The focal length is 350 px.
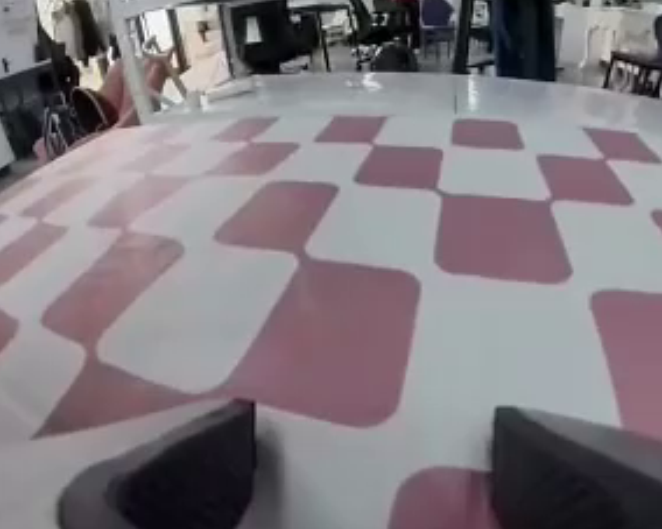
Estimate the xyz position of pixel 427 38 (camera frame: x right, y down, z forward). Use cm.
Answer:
(126.6, -305.9, 408.0)

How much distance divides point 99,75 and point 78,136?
12.047 ft

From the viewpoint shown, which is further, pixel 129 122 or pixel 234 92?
pixel 129 122

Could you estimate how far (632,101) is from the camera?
0.928m

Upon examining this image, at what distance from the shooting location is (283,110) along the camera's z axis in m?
0.940

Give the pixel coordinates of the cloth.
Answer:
(439, 234)

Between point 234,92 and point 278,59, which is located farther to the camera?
point 278,59

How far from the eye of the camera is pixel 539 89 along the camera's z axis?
1014mm

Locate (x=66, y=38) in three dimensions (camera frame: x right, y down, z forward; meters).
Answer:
(-3.173, -2.530, 3.167)

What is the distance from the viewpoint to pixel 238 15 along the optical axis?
1876 millimetres

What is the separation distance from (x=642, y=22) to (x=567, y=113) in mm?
3004

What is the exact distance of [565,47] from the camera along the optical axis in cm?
355.2

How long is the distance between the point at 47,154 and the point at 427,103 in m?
1.749

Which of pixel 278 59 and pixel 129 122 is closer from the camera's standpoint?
pixel 129 122

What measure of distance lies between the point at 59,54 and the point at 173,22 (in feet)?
8.388

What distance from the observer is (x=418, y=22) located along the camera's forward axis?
391.2 centimetres

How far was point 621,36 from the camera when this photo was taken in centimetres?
227.3

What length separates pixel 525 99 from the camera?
0.914m
